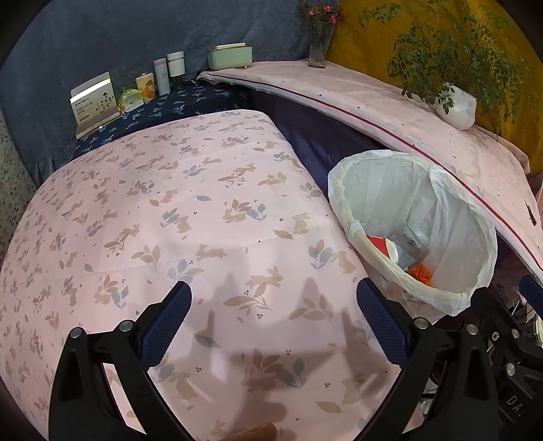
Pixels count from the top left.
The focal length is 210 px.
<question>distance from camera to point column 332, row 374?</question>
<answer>It's roughly 4.5 inches from the lens.</answer>
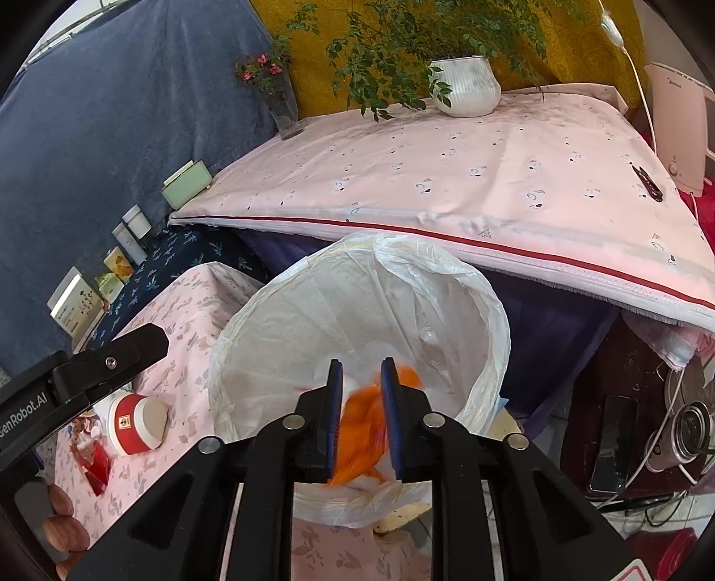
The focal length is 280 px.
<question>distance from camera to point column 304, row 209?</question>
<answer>It's roughly 13.7 inches from the lens.</answer>
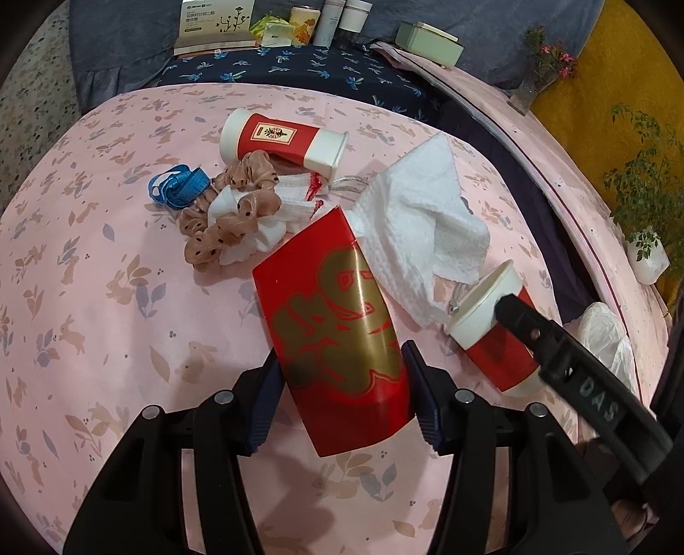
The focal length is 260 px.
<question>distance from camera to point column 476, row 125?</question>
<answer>It's roughly 21.8 inches from the lens.</answer>
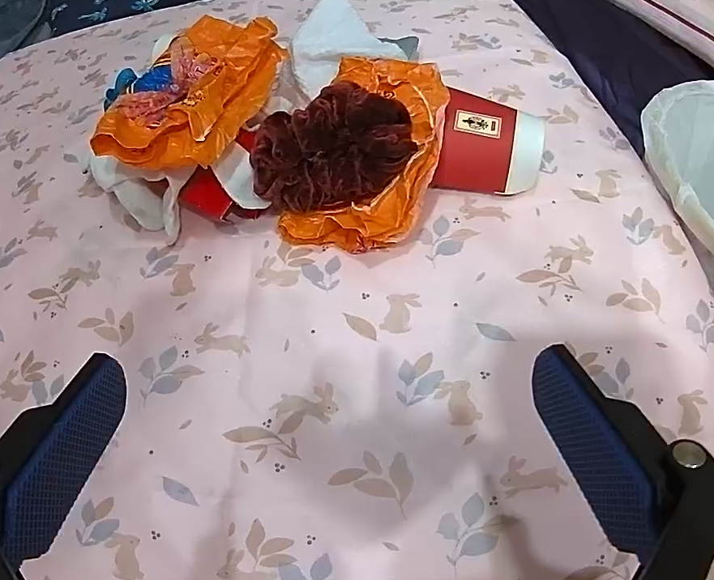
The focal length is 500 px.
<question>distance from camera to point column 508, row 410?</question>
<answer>It's roughly 8.5 inches from the lens.</answer>
